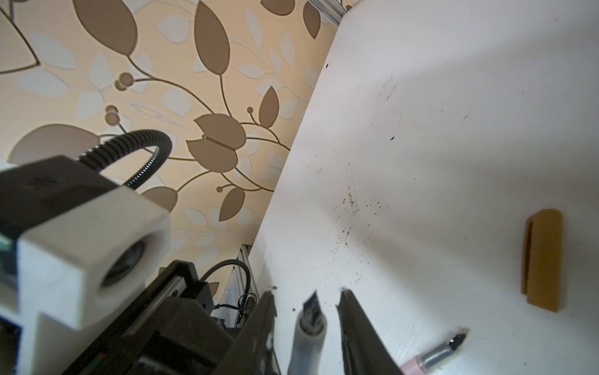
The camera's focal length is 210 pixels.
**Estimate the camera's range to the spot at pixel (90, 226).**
Around 6.1 centimeters.

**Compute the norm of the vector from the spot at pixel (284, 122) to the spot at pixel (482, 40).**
Around 50.7 centimeters.

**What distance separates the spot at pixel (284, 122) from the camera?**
Around 65.7 centimeters.

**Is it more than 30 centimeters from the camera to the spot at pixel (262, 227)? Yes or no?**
Yes.

